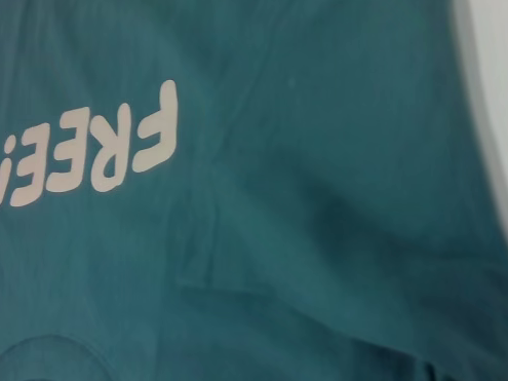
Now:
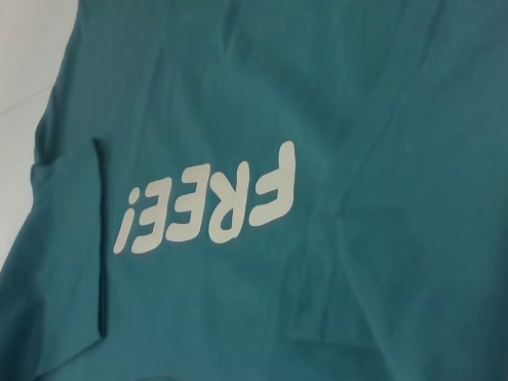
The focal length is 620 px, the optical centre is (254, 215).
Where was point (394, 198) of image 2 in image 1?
[276, 137]
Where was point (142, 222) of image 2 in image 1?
[20, 172]
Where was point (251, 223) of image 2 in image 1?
[135, 169]
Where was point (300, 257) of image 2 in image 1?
[185, 202]
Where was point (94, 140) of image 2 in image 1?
out of view
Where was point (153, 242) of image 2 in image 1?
[33, 194]
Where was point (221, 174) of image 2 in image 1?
[101, 117]
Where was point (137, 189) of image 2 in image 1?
[12, 137]
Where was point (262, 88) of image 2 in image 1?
[140, 23]
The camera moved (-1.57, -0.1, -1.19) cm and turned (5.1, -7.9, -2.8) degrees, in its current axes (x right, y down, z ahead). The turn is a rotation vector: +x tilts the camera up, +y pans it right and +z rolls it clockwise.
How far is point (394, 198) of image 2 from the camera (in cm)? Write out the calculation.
Same point in image 1: (276, 137)
Lens distortion: small
Without the rotation = (276, 137) rotated by (-5.1, 7.9, 2.8) degrees = (365, 195)
Disparity in x = 365 − 394 = -29 px
Pixels from centre = 365 − 254 = 111 px
Depth = (focal length × move right − pixels from centre × move ahead) / disparity = (620 × (-1.57) − 111 × (-1.19)) / (-29) = (-973.4 − (-132.09)) / (-29) = -841.31 / (-29) = 29.0 cm
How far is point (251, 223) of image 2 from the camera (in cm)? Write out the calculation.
Same point in image 1: (135, 169)
Lens distortion: small
Without the rotation = (135, 169) rotated by (-5.1, 7.9, 2.8) degrees = (223, 221)
Disparity in x = 223 − 251 = -28 px
Pixels from centre = 223 − 254 = -31 px
Depth = (focal length × move right − pixels from centre × move ahead) / disparity = (620 × (-1.57) − (-31) × (-1.19)) / (-28) = (-973.4 − 36.89) / (-28) = -1010.29 / (-28) = 36.1 cm
